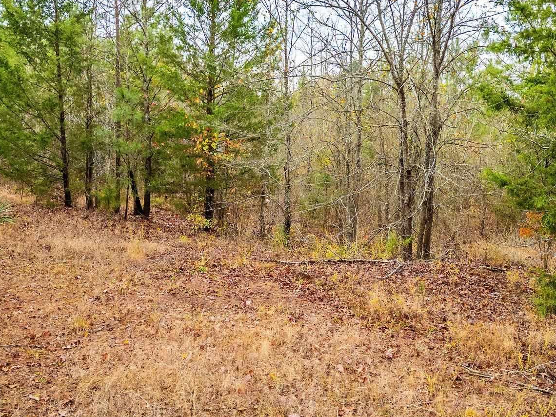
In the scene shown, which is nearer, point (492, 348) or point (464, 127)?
point (492, 348)

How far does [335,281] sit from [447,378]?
3927 millimetres

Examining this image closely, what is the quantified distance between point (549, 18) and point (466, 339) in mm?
5299

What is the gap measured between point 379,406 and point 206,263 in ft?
21.0

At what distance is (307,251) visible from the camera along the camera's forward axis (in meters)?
12.8

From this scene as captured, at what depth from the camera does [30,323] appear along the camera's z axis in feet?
24.4

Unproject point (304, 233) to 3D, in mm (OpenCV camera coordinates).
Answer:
(1068, 895, 17387)

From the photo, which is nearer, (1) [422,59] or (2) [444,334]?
(2) [444,334]

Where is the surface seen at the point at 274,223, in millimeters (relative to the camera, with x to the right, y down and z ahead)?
(-47, 558, 18632)

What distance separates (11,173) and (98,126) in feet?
9.98

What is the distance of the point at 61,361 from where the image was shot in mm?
6327

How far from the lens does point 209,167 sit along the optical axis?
15.6 meters

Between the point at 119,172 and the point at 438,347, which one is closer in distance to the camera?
the point at 438,347

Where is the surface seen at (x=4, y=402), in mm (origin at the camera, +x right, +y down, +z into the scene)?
(-2789, 1980, 5314)

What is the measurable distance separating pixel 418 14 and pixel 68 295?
9.81 metres

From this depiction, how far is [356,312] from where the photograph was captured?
801 cm

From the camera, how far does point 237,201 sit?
661 inches

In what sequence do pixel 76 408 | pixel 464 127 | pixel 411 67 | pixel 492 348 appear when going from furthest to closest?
pixel 464 127 > pixel 411 67 > pixel 492 348 > pixel 76 408

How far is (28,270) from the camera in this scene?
32.0 feet

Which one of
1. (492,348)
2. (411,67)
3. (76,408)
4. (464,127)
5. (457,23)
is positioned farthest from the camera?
(464,127)

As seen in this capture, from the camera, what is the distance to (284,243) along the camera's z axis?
561 inches

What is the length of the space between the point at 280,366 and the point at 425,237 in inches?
222

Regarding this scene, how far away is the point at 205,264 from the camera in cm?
1078
